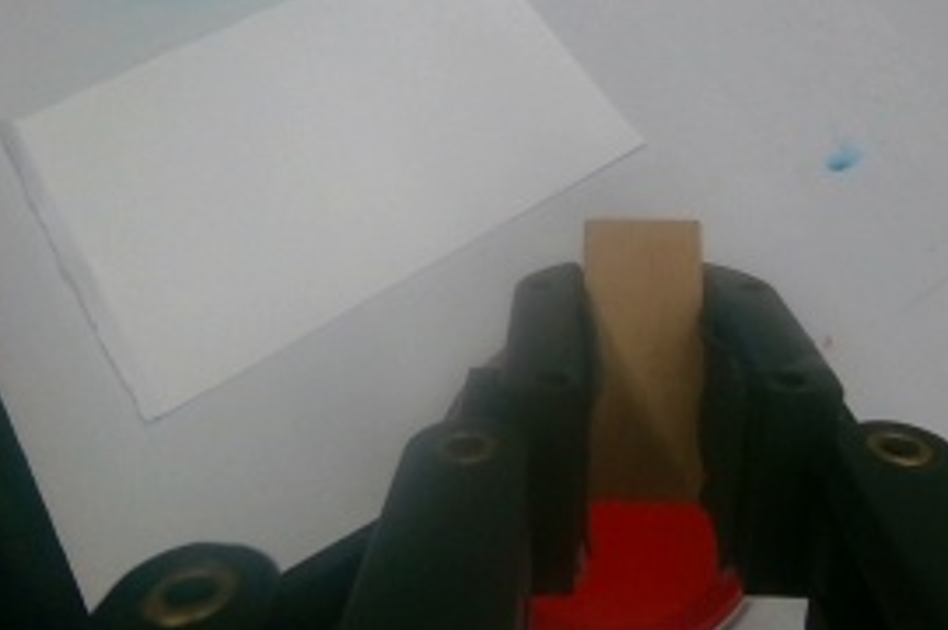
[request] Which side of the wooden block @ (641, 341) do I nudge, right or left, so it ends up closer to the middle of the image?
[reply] right
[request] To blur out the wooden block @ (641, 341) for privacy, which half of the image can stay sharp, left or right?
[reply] left
